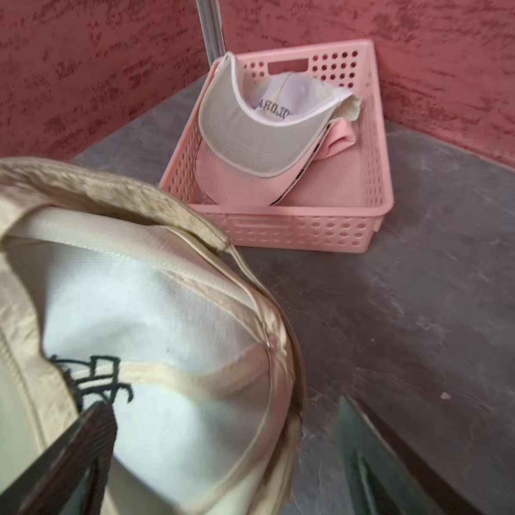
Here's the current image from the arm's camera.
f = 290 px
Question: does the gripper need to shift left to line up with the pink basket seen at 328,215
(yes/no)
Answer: No

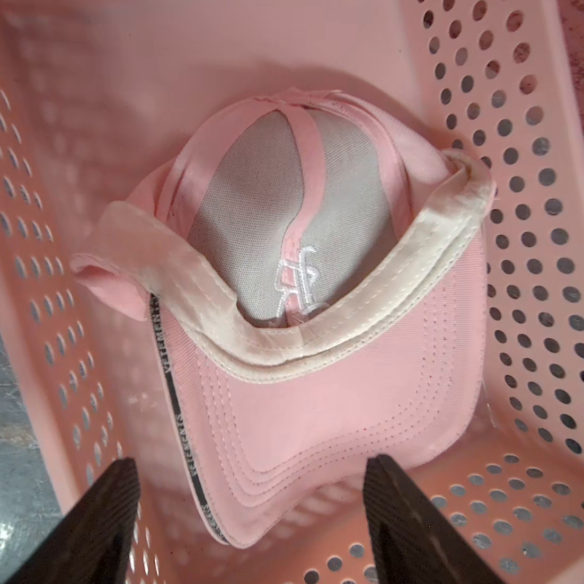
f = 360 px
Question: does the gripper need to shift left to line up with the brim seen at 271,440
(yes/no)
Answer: No

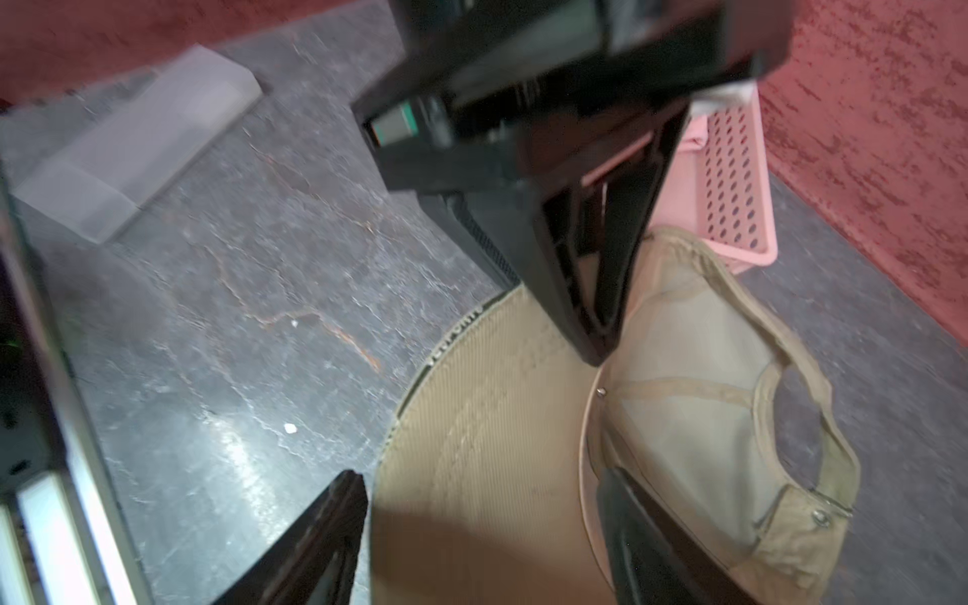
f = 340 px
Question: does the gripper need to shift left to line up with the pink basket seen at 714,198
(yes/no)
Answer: No

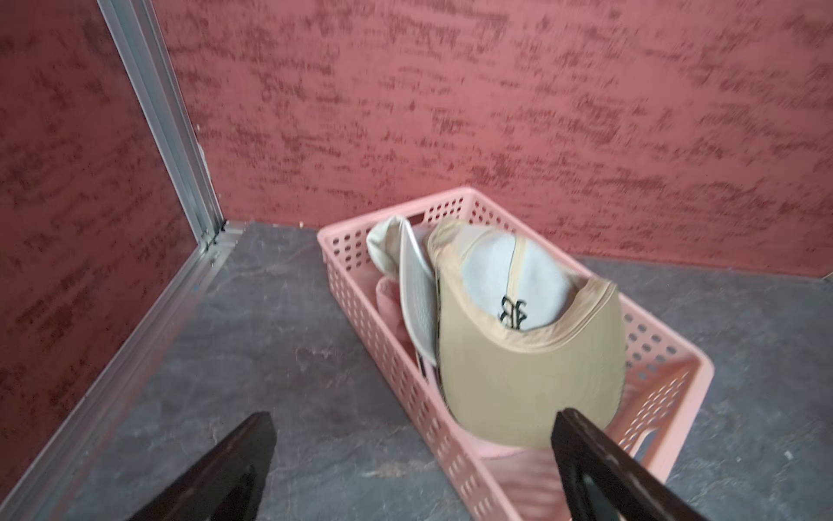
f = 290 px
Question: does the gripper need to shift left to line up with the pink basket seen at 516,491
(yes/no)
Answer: No

